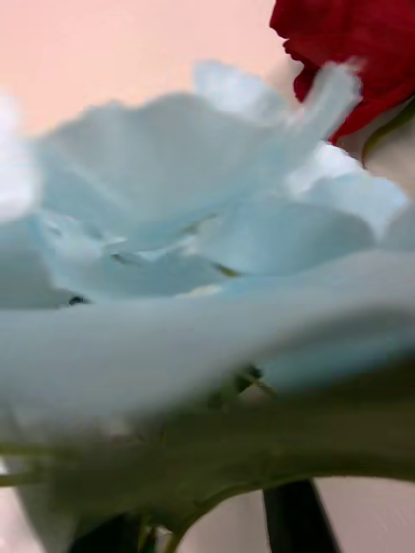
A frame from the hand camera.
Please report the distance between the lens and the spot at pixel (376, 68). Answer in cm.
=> That's 11.0 cm.
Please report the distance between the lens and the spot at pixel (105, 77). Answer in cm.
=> That's 17.5 cm.
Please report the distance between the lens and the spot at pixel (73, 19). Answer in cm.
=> That's 18.3 cm.
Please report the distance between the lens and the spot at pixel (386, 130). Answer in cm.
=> That's 15.1 cm.
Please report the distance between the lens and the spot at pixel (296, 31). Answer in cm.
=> That's 12.0 cm.
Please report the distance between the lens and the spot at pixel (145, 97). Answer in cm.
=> That's 17.0 cm.
